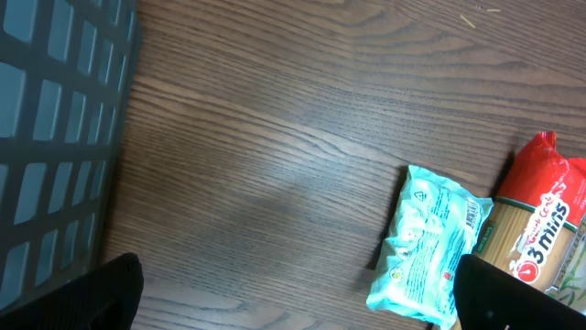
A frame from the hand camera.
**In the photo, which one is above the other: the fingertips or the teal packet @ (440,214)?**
the teal packet @ (440,214)

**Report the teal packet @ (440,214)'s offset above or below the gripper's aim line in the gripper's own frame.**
down 7.4 cm

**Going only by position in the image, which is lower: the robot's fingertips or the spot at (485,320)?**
the spot at (485,320)

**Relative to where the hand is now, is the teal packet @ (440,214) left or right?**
right

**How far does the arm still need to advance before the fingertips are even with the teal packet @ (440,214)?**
13.6 cm

